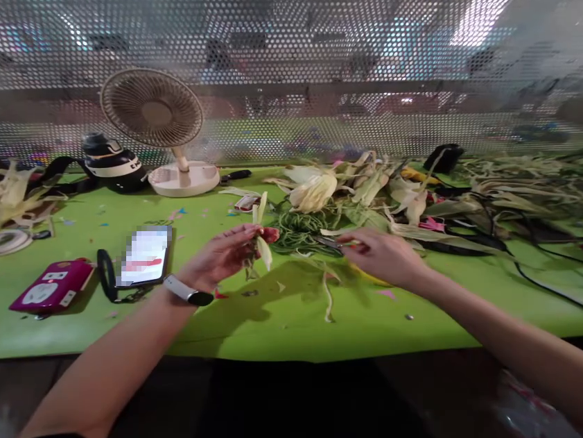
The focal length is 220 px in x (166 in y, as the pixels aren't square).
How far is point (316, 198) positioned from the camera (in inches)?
18.69

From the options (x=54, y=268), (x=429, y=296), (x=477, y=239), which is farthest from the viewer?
(x=477, y=239)

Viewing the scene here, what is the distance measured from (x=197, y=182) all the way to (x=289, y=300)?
444 millimetres

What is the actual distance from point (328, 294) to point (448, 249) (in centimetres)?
27.8

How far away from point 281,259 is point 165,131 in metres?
0.455

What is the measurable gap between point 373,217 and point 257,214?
294mm

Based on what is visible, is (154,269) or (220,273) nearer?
(220,273)

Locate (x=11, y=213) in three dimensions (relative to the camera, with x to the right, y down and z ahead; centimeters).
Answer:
(-64.0, -1.5, 43.4)

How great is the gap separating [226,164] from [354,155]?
1.434 feet

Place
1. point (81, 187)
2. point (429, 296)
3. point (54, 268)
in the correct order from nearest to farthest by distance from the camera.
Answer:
point (429, 296)
point (54, 268)
point (81, 187)

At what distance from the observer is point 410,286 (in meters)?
0.267

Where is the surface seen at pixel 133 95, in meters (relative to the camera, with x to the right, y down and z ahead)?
(-0.304, -0.316, 0.383)

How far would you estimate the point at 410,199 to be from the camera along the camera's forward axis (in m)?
0.531

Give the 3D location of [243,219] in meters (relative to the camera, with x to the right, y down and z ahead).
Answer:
(-0.114, 0.001, 0.500)

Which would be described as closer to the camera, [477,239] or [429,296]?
[429,296]

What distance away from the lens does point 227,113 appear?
1.251 m

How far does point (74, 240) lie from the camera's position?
418 millimetres

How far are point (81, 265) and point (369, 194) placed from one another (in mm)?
607

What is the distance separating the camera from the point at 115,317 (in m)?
0.305

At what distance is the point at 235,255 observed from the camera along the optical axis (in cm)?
31.1

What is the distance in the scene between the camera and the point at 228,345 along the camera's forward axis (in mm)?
289

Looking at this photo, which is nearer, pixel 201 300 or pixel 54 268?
pixel 201 300

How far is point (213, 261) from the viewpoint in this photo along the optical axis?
0.277 meters
